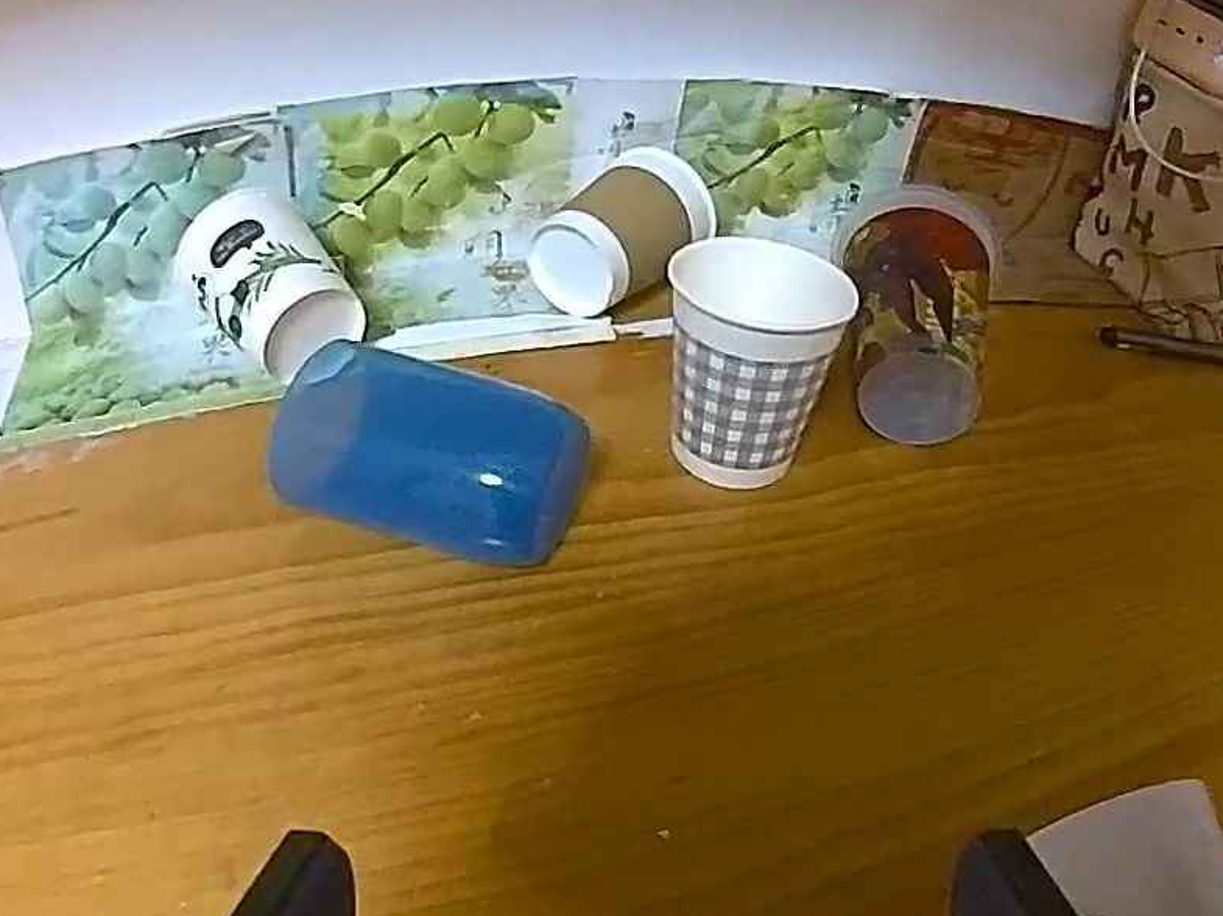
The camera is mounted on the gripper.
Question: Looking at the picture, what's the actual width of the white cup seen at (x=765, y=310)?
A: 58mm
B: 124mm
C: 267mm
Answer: A

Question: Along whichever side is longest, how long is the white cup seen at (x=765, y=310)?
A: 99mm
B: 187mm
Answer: A

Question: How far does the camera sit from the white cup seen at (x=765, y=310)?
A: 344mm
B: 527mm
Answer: A

